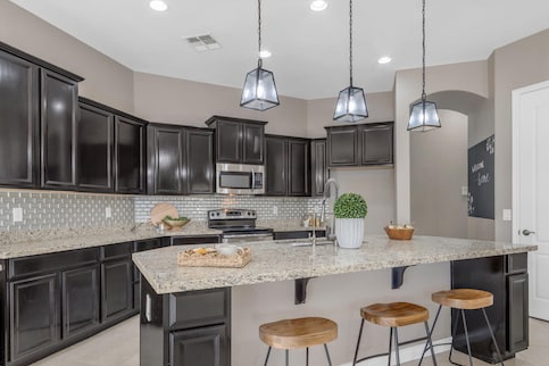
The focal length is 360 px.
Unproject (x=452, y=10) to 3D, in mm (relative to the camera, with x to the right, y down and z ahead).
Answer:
(1719, -1654, 3719)

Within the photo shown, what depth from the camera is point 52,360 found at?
9.19 feet

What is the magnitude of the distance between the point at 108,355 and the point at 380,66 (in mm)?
4624

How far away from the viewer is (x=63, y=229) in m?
3.72

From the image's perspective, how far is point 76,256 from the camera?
313cm

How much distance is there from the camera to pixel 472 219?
547 cm

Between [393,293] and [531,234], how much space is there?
235cm

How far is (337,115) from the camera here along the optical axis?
3072mm

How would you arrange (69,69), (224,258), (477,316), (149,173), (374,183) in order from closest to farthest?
1. (224,258)
2. (477,316)
3. (69,69)
4. (149,173)
5. (374,183)

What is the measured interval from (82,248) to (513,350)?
3.64 metres

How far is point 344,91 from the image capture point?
3.02 m

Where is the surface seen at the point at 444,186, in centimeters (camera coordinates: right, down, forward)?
(307, 9, 673)

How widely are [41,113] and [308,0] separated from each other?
100 inches

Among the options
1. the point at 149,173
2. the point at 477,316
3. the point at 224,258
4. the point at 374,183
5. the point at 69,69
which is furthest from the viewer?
the point at 374,183

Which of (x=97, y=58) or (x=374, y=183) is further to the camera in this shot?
(x=374, y=183)

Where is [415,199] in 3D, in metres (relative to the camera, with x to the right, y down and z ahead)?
(2.59, 0.32, 6.84)

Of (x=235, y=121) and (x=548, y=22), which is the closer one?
(x=548, y=22)

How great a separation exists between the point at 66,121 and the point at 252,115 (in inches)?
121

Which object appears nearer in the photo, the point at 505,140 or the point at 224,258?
the point at 224,258

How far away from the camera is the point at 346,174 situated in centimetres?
619

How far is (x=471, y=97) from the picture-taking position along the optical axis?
5010mm

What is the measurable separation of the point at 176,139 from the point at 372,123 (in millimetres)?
2901

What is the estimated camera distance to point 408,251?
2.28 meters
